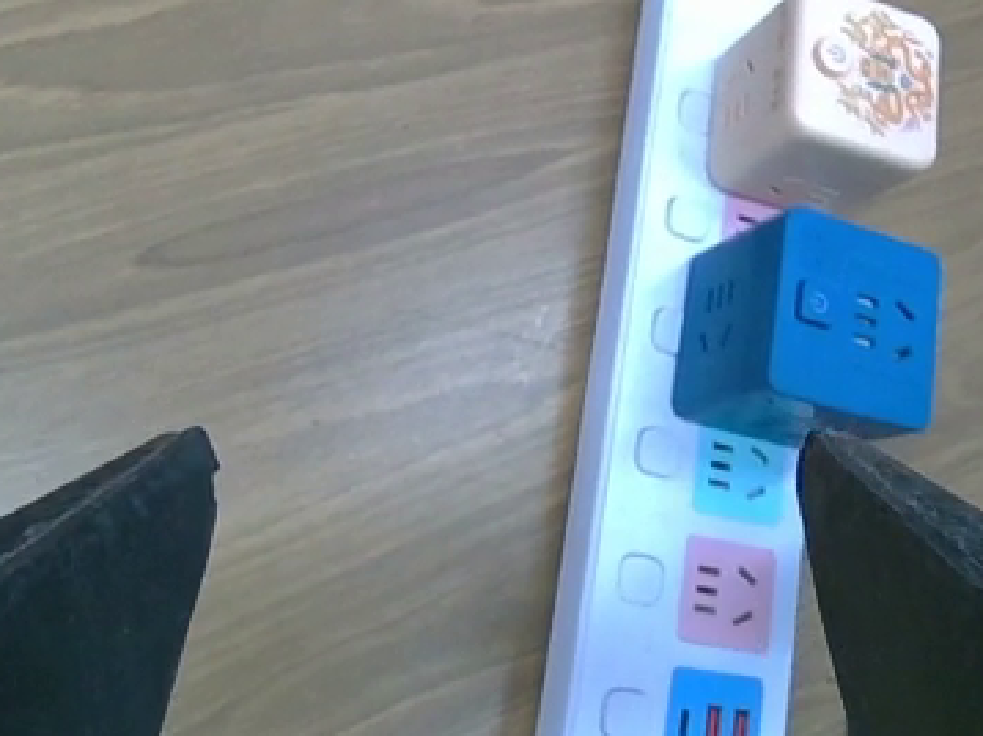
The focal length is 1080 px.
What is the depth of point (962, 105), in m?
0.474
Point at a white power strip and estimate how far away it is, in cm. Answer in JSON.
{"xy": [630, 567], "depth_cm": 34.3}
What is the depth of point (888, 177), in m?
0.351
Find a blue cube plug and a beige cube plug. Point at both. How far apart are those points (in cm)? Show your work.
Blue cube plug: at (811, 328), depth ~ 31.2 cm
Beige cube plug: at (838, 94), depth ~ 33.6 cm
Gap in the image plane ~ 7.5 cm
Depth gap = 33.6 - 31.2 = 2.4 cm
Straight-line distance = sqrt(gap in the image plane**2 + depth gap**2) = sqrt(7.5**2 + 2.4**2) = 7.9 cm
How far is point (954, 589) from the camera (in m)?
0.096
